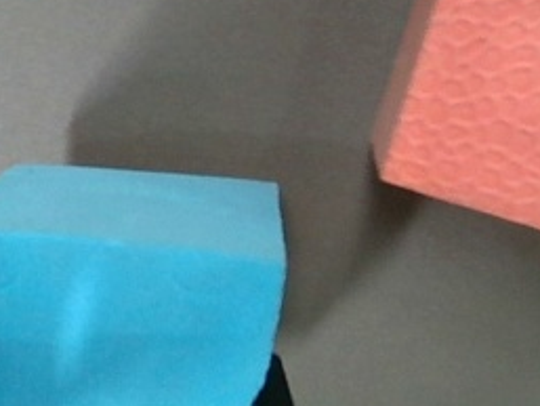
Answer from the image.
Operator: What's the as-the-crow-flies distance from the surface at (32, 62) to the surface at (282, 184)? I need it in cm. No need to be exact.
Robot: 7 cm.
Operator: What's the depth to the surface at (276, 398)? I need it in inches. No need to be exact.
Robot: 6 in.
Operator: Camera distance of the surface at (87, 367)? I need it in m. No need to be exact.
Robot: 0.14 m.
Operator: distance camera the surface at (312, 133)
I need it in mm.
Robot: 204 mm.
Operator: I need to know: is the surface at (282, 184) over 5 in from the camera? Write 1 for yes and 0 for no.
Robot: 1
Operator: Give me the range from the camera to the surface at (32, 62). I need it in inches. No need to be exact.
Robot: 8 in.
